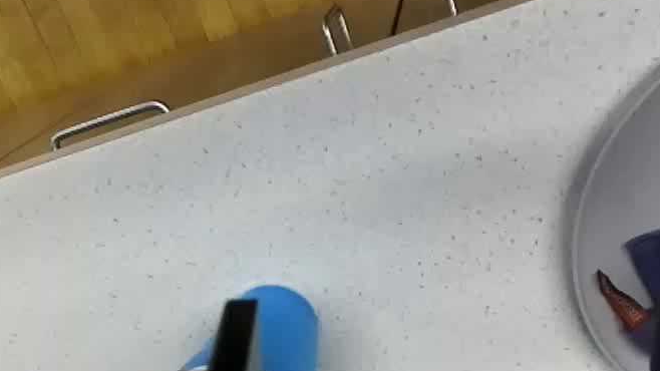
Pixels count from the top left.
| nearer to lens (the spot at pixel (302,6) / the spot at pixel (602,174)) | spot at pixel (602,174) |
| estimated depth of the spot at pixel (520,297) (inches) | 17.5 |
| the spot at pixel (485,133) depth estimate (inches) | 16.2 |
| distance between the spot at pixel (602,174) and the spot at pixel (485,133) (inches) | 2.6 |
